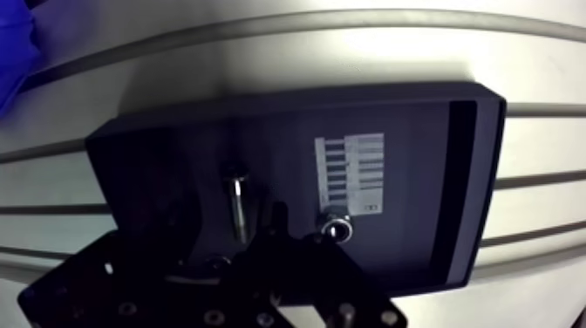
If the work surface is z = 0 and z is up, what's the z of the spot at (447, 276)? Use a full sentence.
Measured up from the work surface, the spot at (447, 276) is at 2.9 centimetres.

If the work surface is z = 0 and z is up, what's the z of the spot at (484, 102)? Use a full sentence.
Measured up from the work surface, the spot at (484, 102) is at 2.9 centimetres.

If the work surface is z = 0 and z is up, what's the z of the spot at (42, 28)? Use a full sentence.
Measured up from the work surface, the spot at (42, 28) is at 0.0 centimetres.

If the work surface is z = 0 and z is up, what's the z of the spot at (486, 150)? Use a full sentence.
The spot at (486, 150) is 2.9 centimetres above the work surface.

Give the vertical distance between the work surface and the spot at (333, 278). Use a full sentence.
Measured up from the work surface, the spot at (333, 278) is at 8.8 centimetres.

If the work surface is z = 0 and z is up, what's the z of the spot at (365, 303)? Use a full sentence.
The spot at (365, 303) is 10.0 centimetres above the work surface.

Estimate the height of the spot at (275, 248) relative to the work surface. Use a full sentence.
Measured up from the work surface, the spot at (275, 248) is at 7.1 centimetres.

